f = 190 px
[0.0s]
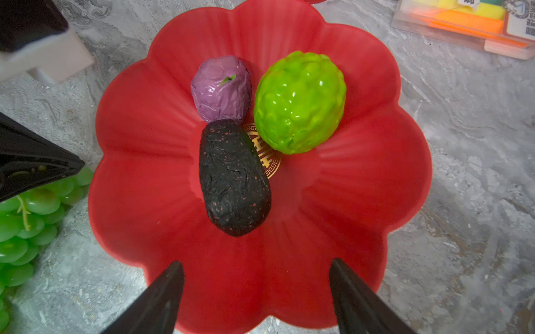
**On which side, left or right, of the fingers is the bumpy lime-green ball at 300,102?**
right

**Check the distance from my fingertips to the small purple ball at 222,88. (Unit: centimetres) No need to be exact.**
12 cm

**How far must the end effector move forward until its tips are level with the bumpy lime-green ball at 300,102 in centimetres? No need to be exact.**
7 cm

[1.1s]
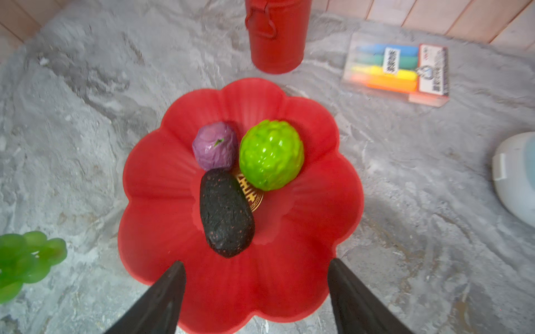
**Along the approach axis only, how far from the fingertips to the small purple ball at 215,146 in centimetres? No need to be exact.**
13 cm

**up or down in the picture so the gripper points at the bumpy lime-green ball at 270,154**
up

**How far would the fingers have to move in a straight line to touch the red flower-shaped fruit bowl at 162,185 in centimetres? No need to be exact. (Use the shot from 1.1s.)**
18 cm

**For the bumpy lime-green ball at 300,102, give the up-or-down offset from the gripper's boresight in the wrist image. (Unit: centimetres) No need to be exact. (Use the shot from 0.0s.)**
up 7 cm

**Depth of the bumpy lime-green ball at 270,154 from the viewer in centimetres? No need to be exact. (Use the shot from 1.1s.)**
18 cm

